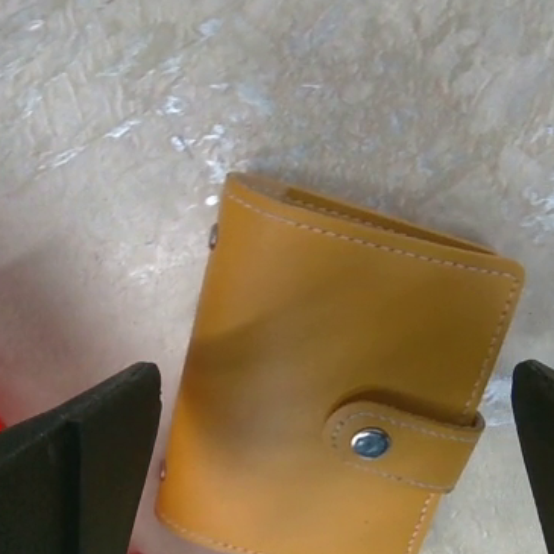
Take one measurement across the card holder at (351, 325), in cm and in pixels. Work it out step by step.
Physical size ~ 7.7 cm
Edges: (188, 349), (481, 428)
Size in pixels = sqrt((481 - 188)**2 + (428 - 349)**2) = 303 px
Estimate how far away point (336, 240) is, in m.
0.131
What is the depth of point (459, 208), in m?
0.151
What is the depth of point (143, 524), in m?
0.194
